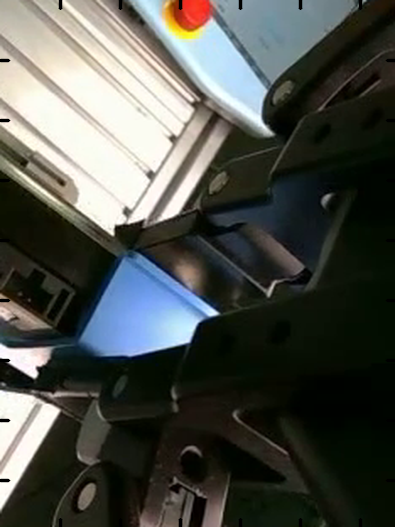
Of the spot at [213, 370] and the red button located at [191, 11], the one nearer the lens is the spot at [213, 370].
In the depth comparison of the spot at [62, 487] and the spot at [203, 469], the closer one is the spot at [203, 469].
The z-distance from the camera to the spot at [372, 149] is 89 mm.
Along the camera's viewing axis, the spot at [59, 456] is 1318 mm out.
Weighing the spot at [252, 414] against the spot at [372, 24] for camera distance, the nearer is the spot at [252, 414].
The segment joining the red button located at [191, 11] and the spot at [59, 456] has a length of 1009 mm.
